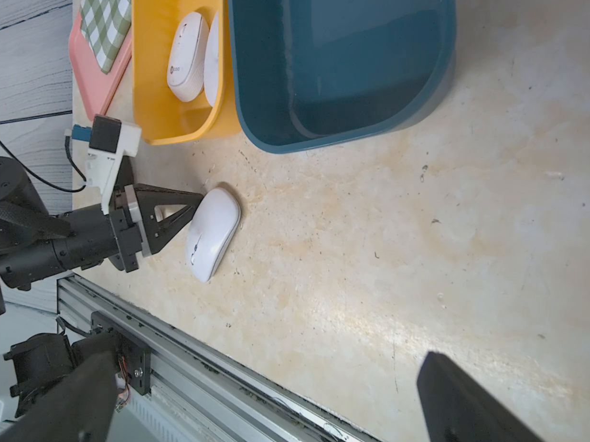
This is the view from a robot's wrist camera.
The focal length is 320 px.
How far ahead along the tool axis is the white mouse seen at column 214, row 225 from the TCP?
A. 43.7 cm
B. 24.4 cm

B

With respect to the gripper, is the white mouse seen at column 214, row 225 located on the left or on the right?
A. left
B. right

A

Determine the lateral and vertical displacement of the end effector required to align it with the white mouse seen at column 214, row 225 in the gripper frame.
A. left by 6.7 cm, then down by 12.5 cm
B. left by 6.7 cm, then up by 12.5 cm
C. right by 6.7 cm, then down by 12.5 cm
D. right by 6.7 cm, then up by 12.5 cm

A

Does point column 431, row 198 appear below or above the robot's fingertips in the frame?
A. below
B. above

B

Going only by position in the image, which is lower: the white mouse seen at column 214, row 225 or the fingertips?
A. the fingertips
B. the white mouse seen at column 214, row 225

A

